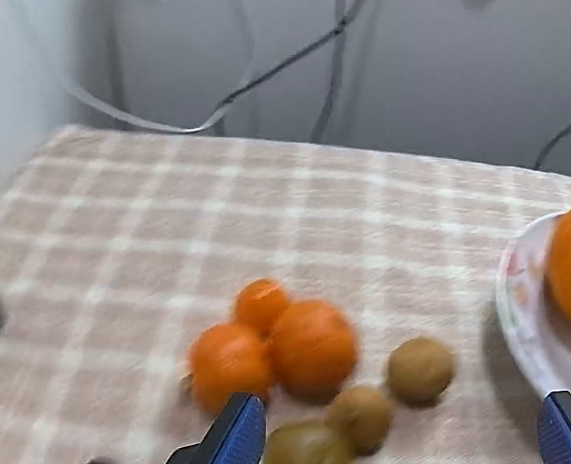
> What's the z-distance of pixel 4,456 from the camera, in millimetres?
172 mm
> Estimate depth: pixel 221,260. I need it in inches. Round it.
10 in
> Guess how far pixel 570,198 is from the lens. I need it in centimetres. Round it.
32 cm
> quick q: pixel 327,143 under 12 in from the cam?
No
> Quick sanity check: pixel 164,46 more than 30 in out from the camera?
No
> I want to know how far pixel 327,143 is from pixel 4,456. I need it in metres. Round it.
0.44 m
